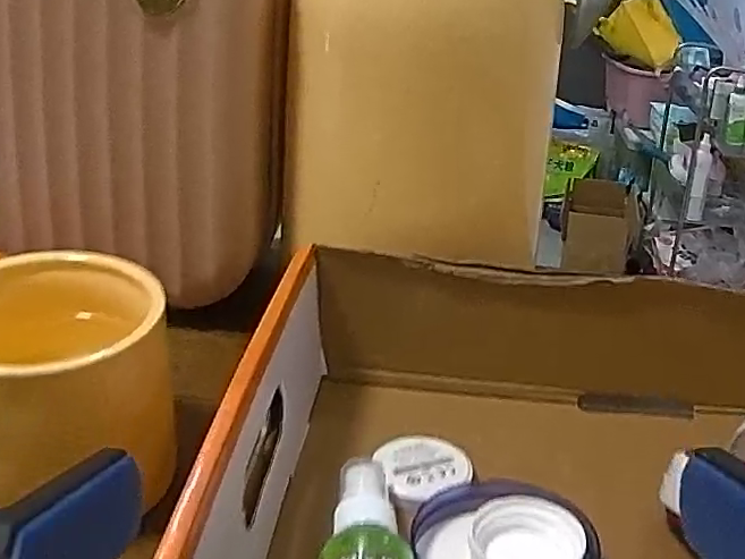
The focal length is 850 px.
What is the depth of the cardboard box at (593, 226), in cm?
222.8
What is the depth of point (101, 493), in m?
0.120
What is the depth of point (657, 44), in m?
2.421
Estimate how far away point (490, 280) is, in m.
0.378
